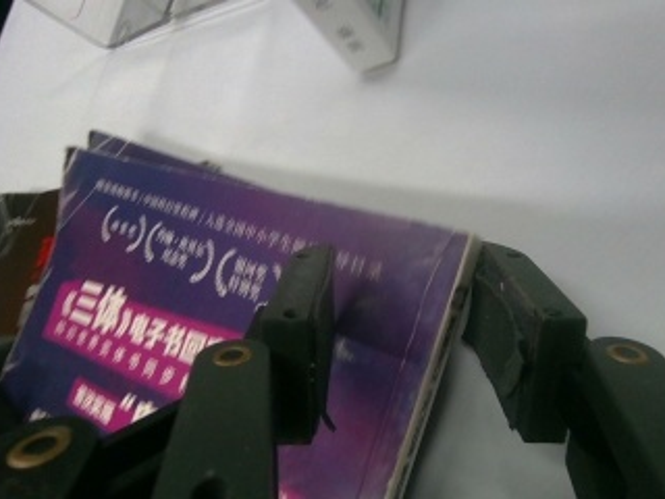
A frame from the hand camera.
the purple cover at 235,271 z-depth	13 centimeters.
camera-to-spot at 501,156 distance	12 centimeters.
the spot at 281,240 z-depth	12 centimeters.
